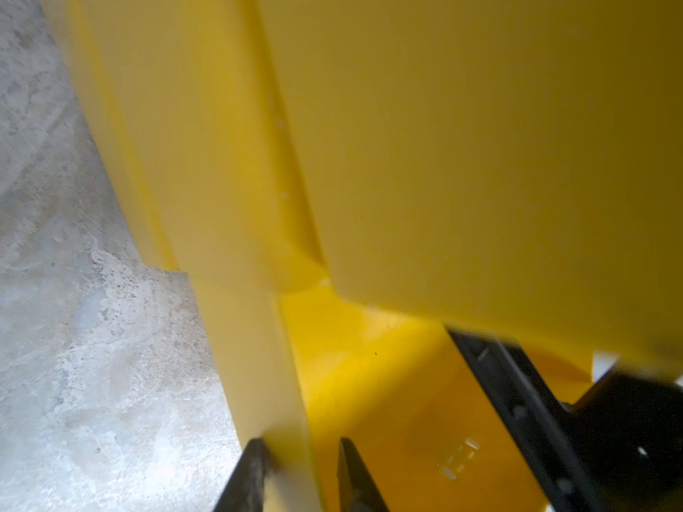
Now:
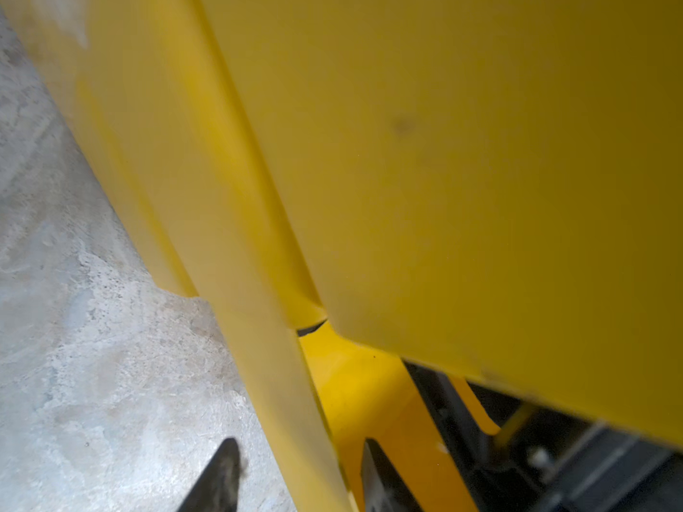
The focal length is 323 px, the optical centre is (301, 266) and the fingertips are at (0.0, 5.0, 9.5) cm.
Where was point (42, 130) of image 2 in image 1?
[54, 118]
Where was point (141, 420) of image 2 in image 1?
[154, 425]
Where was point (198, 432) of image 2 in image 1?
[212, 438]
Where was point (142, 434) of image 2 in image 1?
[155, 440]
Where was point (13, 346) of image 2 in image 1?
[23, 347]
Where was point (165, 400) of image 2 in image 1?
[178, 405]
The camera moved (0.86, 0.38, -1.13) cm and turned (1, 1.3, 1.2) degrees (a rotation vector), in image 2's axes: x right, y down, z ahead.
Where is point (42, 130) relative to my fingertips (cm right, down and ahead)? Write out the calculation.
In image 1: (54, 118)
Lens distortion: small
Corrected for the turn = (54, 118) rotated by (-1, -1.3, -1.2) degrees = (41, 128)
Shift in y = 128 - 130 = -2 px, too small to triangulate
Depth by eye ≈ 15.6 cm
Right of the camera ≈ -12.6 cm
Down from the camera ≈ -6.2 cm
Offset = (right, down, depth) - fingertips = (-12.6, -6.2, 15.6) - (0.0, 5.0, 9.5) = (-12.6, -11.2, 6.1) cm
Between the fingers? no
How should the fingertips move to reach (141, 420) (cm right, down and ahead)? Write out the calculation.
In image 1: (154, 425)
Lens distortion: small
Corrected for the turn = (154, 425) rotated by (-1, -1.3, -1.2) degrees = (147, 437)
Shift in y = 437 - 420 = 17 px
Pixels from centre = 437 - 266 = 171 px
Depth = (focal length × move down - pixels from centre × move ahead) / shift = (323 × 0.38 - 171 × (-1.13)) / 17 = (122.74 - (-193.23)) / 17 = 315.97 / 17 = 18.6 cm
Right of the camera ≈ -9.2 cm
Down from the camera ≈ 8.3 cm
Offset = (right, down, depth) - fingertips = (-9.2, 8.3, 18.6) - (0.0, 5.0, 9.5) = (-9.2, 3.3, 9.1) cm
Between the fingers? no
